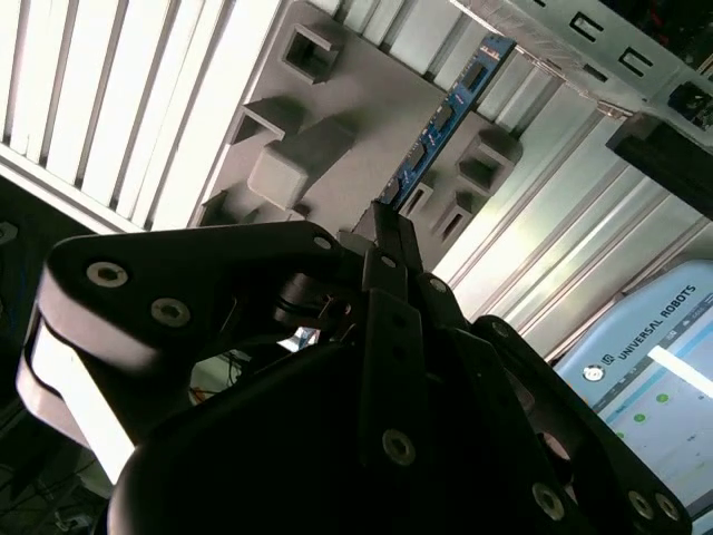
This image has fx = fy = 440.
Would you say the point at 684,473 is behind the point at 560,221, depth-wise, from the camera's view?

yes

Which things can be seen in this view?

There is a black gripper, a narrow circuit board, a grey fixture with raised blocks, a ribbed metal surface, part of a metal case and a Universal Robots screen.

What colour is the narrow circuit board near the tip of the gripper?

The narrow circuit board is blue.

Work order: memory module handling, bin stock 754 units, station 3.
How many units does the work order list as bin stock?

The work order lists 754 units as bin stock.

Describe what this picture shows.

A black robot gripper reaches over a ribbed metal work surface, with a slim circuit board at its fingertips, a grey fixture beneath it and a Universal Robots control screen to the right.

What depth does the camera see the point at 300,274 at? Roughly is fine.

11 centimetres

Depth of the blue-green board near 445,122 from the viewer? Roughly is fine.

16 centimetres

